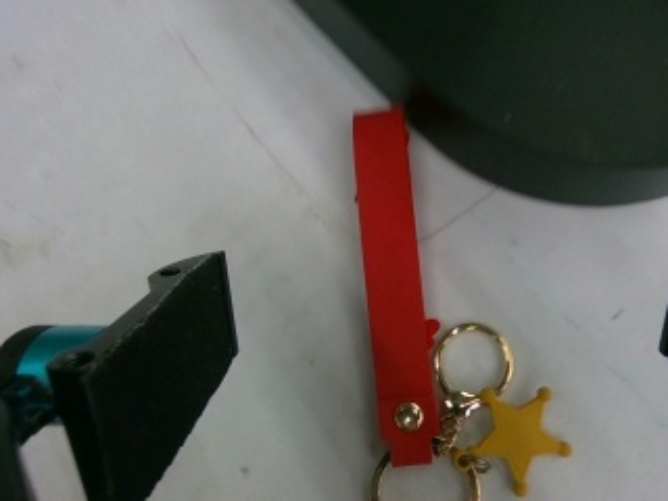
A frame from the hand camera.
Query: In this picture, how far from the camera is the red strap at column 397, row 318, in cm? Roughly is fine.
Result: 12 cm.
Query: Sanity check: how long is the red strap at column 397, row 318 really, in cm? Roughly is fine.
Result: Somewhere around 10 cm.
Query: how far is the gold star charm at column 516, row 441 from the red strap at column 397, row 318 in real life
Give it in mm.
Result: 47 mm
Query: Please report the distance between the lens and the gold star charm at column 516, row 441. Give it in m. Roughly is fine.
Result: 0.12 m.
